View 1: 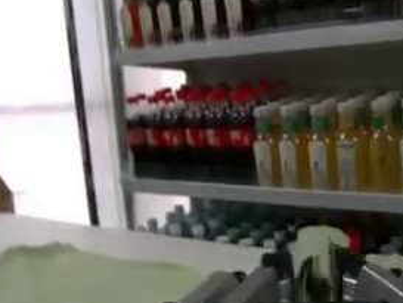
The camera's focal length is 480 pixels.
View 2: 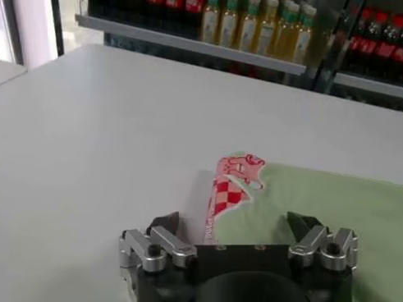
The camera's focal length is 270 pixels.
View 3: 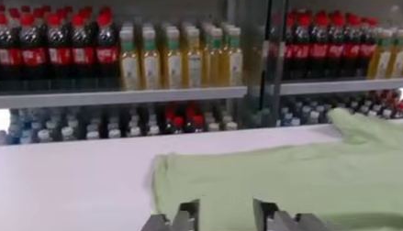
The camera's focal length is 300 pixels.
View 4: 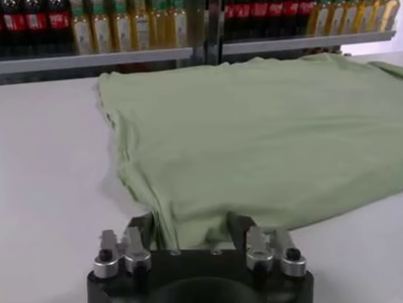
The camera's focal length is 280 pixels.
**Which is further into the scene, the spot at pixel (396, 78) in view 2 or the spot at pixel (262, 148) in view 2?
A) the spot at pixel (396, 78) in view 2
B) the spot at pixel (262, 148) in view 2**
A

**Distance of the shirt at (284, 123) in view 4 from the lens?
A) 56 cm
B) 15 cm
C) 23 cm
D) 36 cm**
D

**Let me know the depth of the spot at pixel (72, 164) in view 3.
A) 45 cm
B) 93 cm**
A

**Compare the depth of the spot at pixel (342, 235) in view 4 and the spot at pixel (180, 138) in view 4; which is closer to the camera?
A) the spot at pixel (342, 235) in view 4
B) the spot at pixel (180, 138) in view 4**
A

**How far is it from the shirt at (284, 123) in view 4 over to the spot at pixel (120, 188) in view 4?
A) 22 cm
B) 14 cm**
A

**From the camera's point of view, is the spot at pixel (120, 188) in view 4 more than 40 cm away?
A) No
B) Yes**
A

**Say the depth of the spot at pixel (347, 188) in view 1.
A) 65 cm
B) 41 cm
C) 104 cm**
C

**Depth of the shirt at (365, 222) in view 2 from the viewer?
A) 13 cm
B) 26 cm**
B

